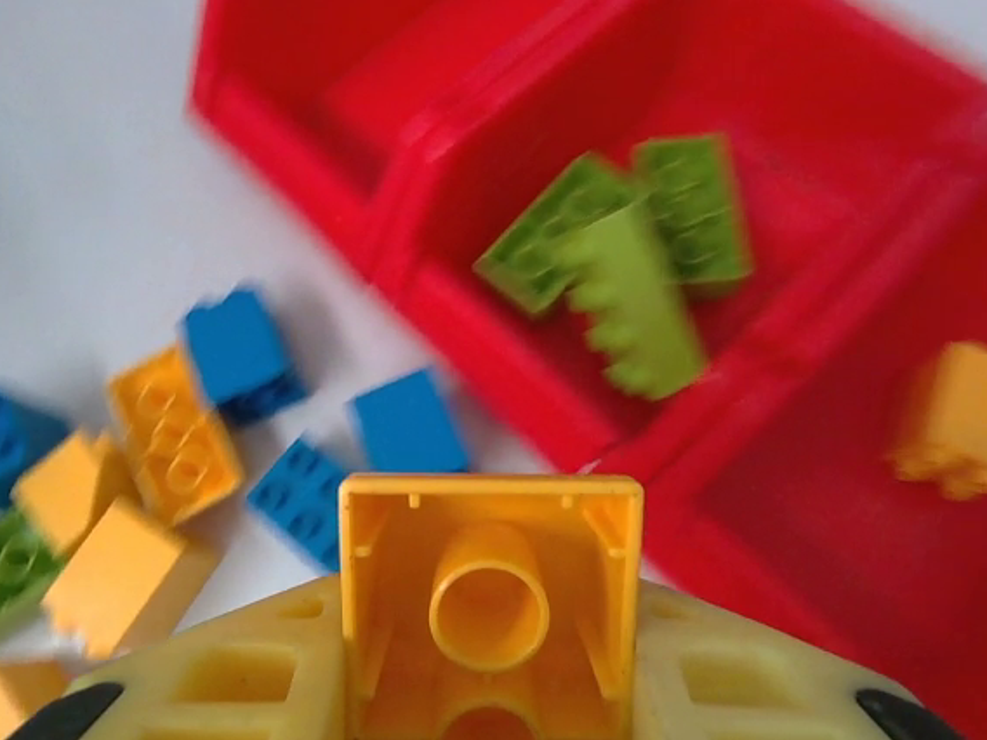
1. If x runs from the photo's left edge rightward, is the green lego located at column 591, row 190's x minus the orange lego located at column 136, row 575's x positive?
Yes.
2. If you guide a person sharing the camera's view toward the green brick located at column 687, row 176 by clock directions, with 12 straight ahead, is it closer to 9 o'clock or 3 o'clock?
3 o'clock.
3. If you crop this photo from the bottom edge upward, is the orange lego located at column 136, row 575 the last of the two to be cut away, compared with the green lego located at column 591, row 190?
No.
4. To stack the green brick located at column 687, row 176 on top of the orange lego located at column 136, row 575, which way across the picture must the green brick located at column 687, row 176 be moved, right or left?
Left.
